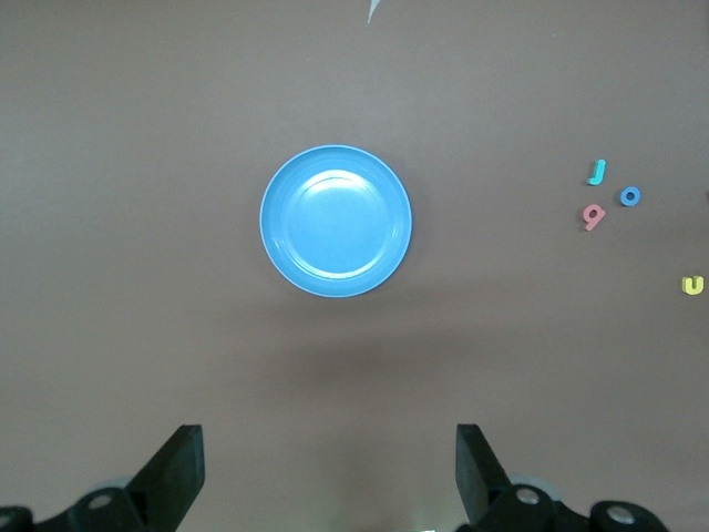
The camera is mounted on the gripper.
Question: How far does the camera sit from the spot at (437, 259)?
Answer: I'd estimate 585 millimetres.

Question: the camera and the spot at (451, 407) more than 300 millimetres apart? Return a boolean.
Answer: true

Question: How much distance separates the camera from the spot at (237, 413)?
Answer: Approximately 633 millimetres.

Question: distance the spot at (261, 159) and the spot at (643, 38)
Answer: Close to 503 millimetres.

